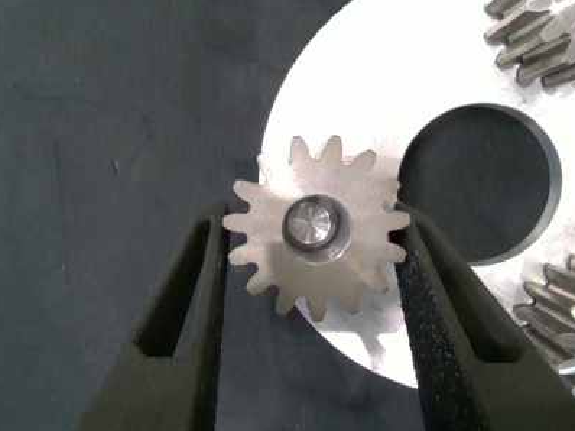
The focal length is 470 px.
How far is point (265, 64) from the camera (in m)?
0.154
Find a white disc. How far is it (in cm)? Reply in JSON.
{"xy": [393, 65], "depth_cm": 14.7}
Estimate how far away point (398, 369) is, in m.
0.159
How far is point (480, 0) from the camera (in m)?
0.145
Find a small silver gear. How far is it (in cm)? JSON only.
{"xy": [317, 224], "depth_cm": 11.6}
